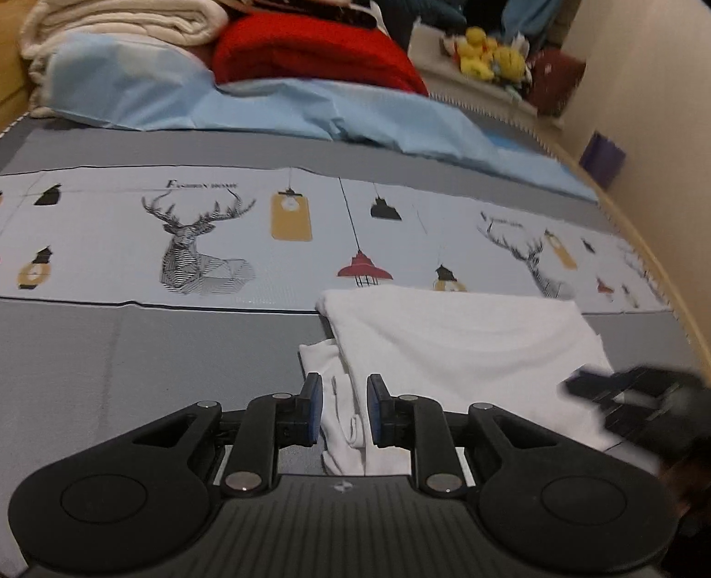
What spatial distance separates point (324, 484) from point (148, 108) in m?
0.841

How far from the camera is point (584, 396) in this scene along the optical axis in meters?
0.262

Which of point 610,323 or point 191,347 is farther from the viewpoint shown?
point 610,323

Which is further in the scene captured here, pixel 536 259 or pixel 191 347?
pixel 536 259

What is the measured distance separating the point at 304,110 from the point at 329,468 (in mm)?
742

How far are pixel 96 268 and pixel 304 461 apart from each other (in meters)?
0.360

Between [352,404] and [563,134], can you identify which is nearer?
[352,404]

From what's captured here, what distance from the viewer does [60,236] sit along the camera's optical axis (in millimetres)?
373

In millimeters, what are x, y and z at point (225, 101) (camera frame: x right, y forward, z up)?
(-304, 691, 449)

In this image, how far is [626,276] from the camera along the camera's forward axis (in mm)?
774

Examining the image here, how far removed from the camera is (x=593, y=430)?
0.353 m

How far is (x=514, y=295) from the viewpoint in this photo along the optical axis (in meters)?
0.554

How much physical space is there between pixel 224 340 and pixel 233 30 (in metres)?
0.759

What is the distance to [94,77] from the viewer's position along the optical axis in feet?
1.608

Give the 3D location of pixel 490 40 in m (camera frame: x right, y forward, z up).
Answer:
(0.659, 1.250, 1.208)

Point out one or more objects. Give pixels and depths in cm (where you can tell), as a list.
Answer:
- red blanket [309,51]: 65.6 cm
- wall [654,106]
- light blue sheet [273,106]: 72.1 cm
- grey bed cover [125,368]: 30.1 cm
- white garment [461,350]: 42.7 cm

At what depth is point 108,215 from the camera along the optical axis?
42.7cm

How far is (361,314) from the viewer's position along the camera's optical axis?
42.4 centimetres
